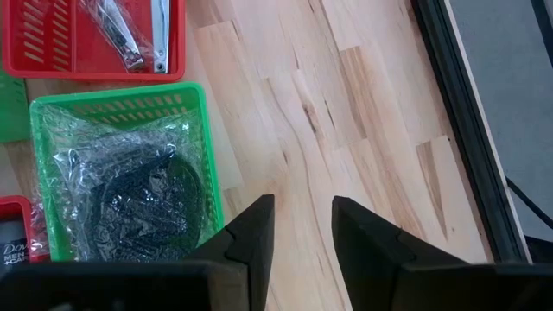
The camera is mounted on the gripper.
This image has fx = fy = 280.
**Of the right or left border of the picture, which does the green basket located at (123, 108) sit away from?
(1) right
(2) left**
(1)

**If you covered the left half of this photo with your hand, would most of the red basket located at (58, 47) still be visible?
(1) yes
(2) no**
(2)

**After spinning the image half a turn, is the red basket located at (58, 47) on the right-hand side?
(1) no
(2) yes**
(2)

